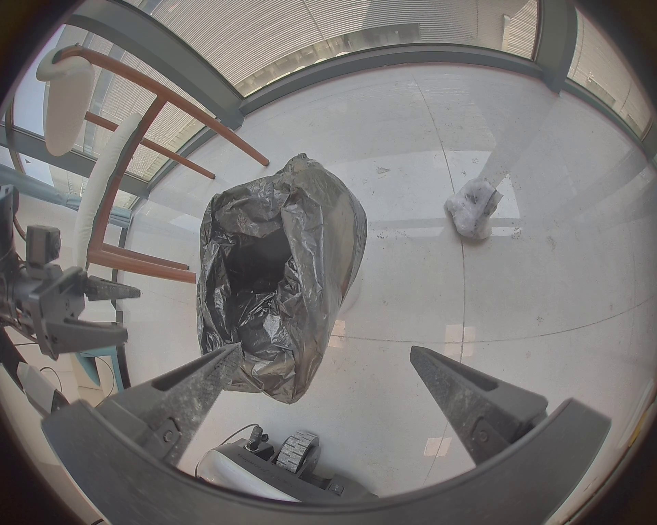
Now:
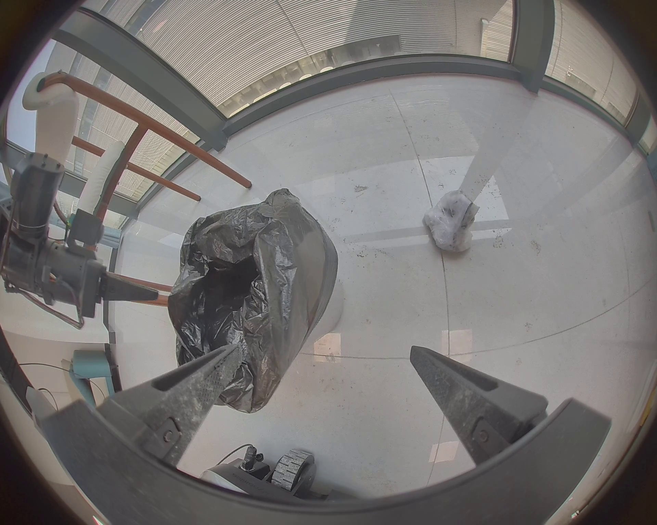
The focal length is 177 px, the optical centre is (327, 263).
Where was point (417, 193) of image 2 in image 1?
[439, 179]
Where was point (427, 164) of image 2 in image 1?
[450, 151]
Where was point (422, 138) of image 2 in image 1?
[445, 126]
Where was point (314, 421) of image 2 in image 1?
[323, 403]
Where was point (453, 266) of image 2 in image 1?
[472, 253]
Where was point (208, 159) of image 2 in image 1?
[228, 134]
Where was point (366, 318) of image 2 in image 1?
[384, 300]
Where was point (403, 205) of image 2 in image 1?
[425, 190]
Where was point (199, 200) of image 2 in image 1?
[214, 178]
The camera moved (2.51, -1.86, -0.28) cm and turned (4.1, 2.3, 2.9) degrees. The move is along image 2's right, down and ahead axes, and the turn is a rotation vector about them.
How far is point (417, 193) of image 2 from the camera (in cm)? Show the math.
Match in image 1: (439, 179)
Lens distortion: too large to triangulate
Depth ≈ 35.6 cm
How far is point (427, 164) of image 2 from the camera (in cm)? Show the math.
Match in image 1: (450, 151)
Lens distortion: too large to triangulate
Depth ≈ 35.6 cm
